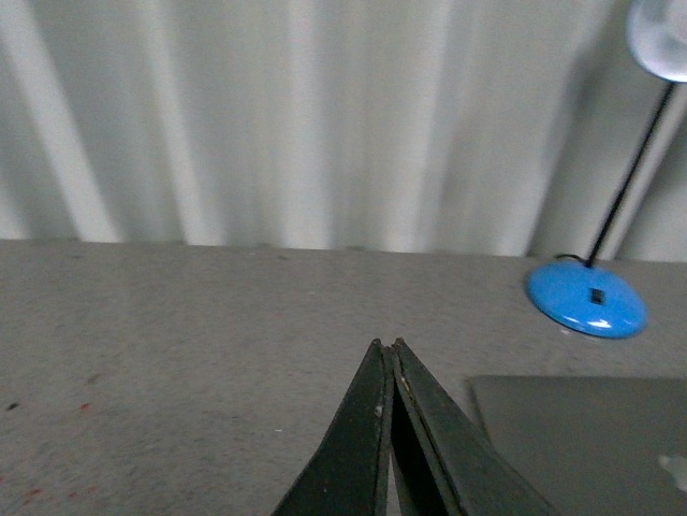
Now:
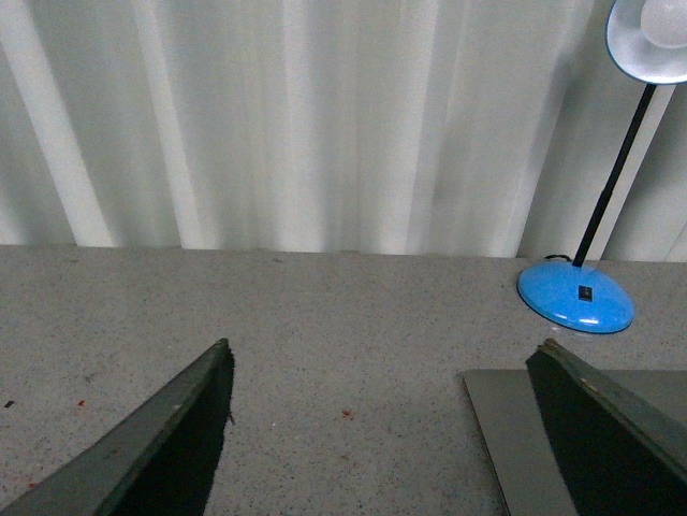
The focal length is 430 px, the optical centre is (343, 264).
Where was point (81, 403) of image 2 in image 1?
[84, 406]
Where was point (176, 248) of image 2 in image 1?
[180, 244]
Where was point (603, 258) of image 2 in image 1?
[616, 259]
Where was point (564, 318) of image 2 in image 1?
[574, 321]
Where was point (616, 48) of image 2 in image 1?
[639, 44]
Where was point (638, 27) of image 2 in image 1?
[663, 23]
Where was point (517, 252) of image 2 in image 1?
[528, 251]
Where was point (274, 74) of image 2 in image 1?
[280, 68]
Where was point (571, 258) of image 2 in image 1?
[582, 258]
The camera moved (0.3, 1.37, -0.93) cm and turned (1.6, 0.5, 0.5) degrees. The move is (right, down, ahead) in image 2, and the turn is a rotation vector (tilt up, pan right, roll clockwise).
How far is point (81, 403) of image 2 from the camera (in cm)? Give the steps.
Same point in image 1: (84, 406)
Lens distortion: small
Without the rotation = (84, 406) rotated by (-1.6, -0.5, -0.5) degrees = (78, 423)
Disparity in y = 423 - 403 = 20 px
Pixels from centre = 423 - 264 = 159 px
Depth = (focal length * move down - pixels from centre * move ahead) / disparity = (430 * 1.37 - 159 * (-0.93)) / 20 = (589.1 - (-147.87)) / 20 = 736.97 / 20 = 36.8 cm
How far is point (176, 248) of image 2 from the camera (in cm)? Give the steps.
Same point in image 1: (180, 244)
Lens distortion: small
Without the rotation = (180, 244) rotated by (-1.6, -0.5, -0.5) degrees = (176, 257)
Disparity in y = 257 - 248 = 9 px, too small to triangulate
Depth by eye ≈ 61.4 cm
